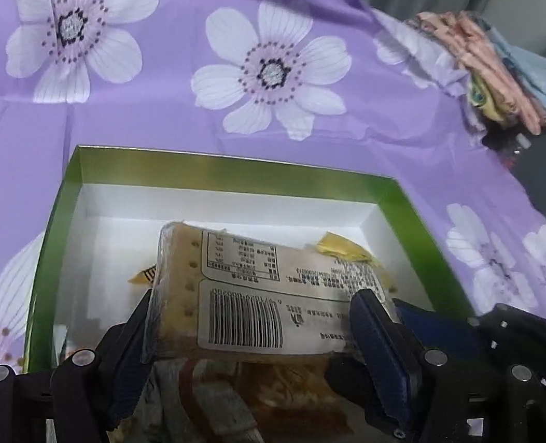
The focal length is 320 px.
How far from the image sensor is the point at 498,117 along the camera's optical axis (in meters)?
0.569

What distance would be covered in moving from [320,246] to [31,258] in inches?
8.46

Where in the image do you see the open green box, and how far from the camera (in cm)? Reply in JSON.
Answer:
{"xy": [234, 168], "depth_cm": 22.6}

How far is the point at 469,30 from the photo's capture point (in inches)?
20.30

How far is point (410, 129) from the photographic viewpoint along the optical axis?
0.479 m

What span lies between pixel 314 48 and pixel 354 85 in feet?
0.285

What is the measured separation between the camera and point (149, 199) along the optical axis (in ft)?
0.746

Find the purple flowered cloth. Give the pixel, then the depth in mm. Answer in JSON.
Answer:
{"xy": [162, 105], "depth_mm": 378}

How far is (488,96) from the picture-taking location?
0.523m

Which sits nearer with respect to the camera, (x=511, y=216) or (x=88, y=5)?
(x=88, y=5)

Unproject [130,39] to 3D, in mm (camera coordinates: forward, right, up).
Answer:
(339, -186, 238)

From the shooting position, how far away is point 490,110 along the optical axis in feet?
1.796

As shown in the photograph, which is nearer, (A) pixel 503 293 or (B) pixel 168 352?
(B) pixel 168 352

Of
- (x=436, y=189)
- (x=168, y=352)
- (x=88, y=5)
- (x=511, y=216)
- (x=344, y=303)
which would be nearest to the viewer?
(x=168, y=352)

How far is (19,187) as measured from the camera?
213 millimetres

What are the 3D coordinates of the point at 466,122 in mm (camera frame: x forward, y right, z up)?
(591, 434, 216)

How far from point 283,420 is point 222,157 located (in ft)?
0.561

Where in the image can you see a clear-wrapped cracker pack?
[255,292]

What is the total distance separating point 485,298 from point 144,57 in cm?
53.6

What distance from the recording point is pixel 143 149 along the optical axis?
19.5cm
